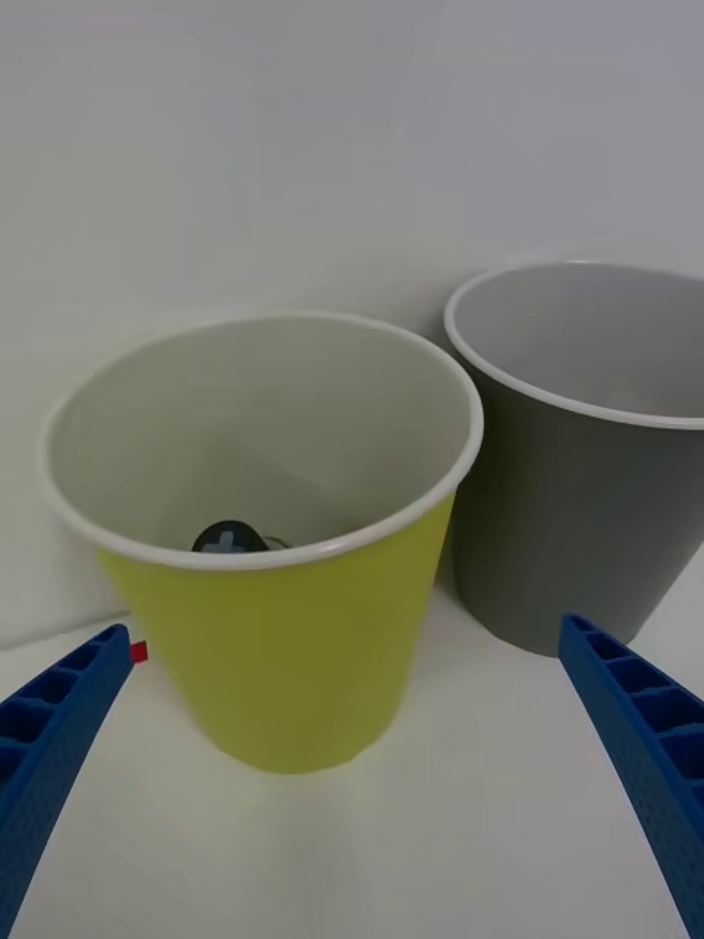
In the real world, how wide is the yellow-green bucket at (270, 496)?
19.0 centimeters.
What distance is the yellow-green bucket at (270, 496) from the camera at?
41.7 centimeters.
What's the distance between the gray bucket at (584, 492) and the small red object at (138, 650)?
33.7 centimeters.
